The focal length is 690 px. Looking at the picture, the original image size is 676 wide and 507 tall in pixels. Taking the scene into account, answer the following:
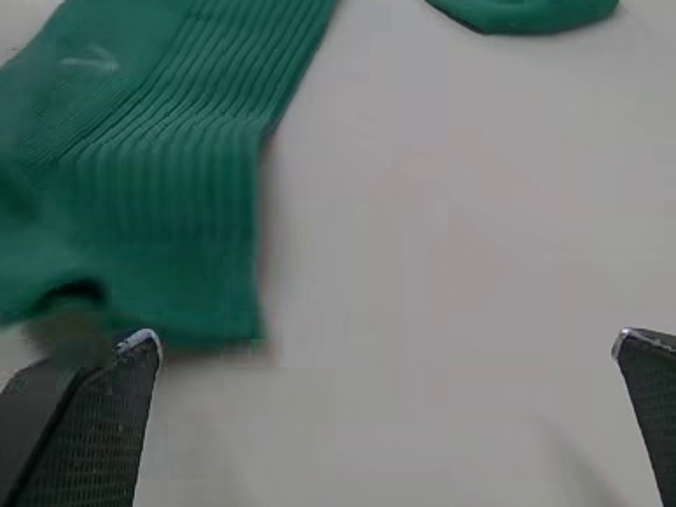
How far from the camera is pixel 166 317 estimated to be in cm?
14.1

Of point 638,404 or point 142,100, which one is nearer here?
point 638,404

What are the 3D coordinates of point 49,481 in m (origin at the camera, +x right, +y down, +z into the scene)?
(-0.027, 0.022, 0.064)

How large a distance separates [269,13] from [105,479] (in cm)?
19.0

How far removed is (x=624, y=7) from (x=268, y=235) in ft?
0.62

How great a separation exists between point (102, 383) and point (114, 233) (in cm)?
8.1

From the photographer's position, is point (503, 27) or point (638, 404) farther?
point (503, 27)

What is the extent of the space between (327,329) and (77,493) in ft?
0.30

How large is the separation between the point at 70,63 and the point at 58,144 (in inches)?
1.61

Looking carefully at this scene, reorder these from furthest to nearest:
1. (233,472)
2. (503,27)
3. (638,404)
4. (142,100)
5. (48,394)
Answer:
(503,27) → (142,100) → (233,472) → (638,404) → (48,394)

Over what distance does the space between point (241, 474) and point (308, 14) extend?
16.4 centimetres

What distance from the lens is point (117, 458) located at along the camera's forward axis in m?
0.08

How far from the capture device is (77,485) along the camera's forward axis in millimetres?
70

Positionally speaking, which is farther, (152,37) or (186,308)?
(152,37)

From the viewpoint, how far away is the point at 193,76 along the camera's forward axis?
207mm

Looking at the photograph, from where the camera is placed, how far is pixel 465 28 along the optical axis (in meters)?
0.25

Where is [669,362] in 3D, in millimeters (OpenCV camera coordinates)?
(43, 14, 88)

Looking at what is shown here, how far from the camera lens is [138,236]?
153 mm

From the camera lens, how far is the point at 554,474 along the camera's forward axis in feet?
0.43

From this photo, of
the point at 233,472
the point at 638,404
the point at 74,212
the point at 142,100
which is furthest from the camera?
the point at 142,100

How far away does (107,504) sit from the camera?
0.08 meters

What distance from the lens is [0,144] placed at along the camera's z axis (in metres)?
0.17

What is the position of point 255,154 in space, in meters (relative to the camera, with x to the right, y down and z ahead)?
(-0.021, -0.025, 0.177)
